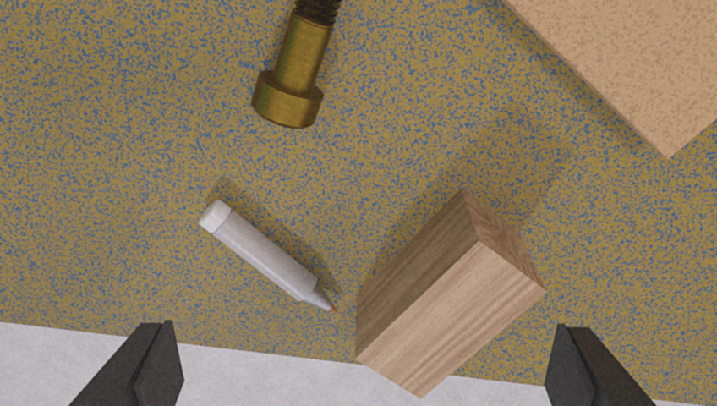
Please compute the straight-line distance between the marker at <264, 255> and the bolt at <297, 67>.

105 millimetres.

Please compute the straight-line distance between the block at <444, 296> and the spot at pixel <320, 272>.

86 millimetres.

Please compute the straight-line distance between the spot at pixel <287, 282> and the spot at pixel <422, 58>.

137 millimetres.

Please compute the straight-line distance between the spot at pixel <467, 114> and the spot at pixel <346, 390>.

1437 millimetres.

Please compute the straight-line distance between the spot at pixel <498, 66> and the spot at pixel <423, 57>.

36 millimetres.

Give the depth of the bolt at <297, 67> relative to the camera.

243 millimetres.

